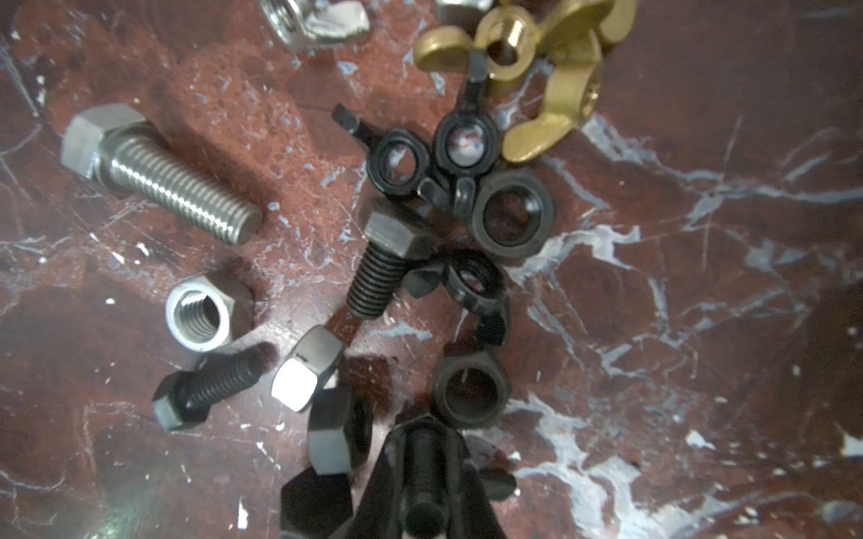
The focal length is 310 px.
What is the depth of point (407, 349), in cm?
10.9
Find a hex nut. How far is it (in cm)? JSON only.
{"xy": [205, 313], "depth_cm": 11.3}
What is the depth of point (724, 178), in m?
0.092
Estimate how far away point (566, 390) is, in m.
0.106
